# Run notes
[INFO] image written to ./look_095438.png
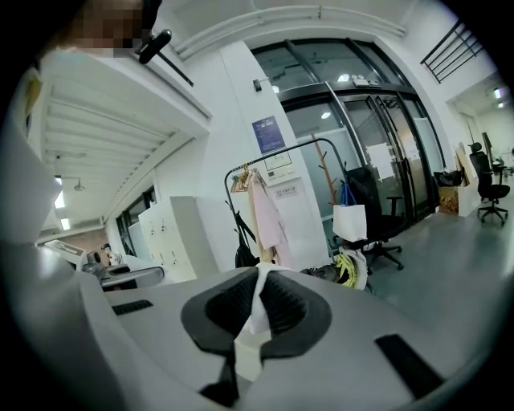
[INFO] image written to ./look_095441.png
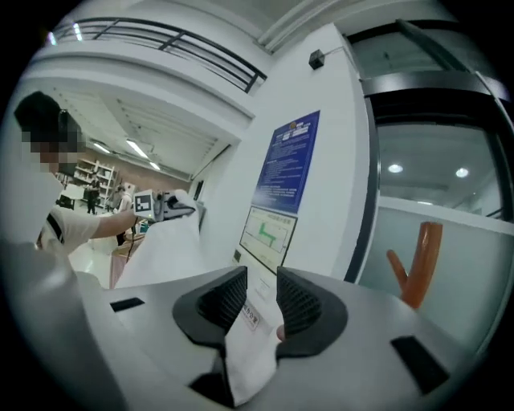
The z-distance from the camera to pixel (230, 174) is 111 cm.
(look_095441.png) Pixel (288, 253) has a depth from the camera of 38 cm.
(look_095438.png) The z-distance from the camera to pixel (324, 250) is 138 cm.
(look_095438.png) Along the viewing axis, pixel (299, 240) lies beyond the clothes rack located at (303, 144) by 49 cm.
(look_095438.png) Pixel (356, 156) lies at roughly 148 cm from the camera.
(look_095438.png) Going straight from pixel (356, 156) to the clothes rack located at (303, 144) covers 123 cm.
